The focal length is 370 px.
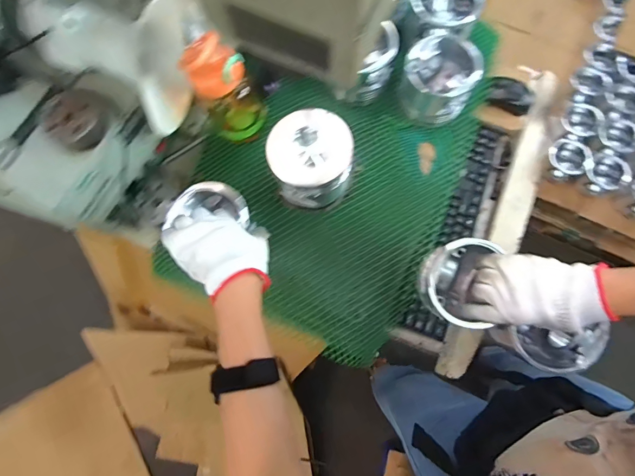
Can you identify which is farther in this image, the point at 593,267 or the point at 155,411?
the point at 155,411

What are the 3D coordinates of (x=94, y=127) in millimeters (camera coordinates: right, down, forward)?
(-296, -147, 498)

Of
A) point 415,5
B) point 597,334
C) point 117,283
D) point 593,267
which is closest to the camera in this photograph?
point 593,267

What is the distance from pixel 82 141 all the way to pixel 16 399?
1064 mm

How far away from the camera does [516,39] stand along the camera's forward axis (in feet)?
4.46

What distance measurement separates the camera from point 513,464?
0.24 m

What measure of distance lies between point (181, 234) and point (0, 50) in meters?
0.39

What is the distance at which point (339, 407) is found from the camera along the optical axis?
1.15m

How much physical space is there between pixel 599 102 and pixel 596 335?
1.04 meters

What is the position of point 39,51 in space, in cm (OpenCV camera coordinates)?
(-37.6, -25.3, 51.1)

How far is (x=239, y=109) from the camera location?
25.14 inches

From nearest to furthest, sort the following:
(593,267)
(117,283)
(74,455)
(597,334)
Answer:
(593,267) < (597,334) < (117,283) < (74,455)

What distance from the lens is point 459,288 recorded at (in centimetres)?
52.0

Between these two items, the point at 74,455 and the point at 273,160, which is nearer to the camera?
the point at 273,160

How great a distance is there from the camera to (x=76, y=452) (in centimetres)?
121.6

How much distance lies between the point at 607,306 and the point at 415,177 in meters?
0.34

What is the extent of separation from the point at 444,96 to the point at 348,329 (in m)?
0.40

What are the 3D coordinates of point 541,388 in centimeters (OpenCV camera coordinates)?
(28.9, 19.4, 46.7)

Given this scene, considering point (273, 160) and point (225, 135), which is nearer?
point (273, 160)

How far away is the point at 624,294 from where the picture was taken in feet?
1.19

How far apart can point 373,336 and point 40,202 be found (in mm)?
529

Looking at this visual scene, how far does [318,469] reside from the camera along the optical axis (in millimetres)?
1146

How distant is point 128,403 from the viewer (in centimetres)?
125.2
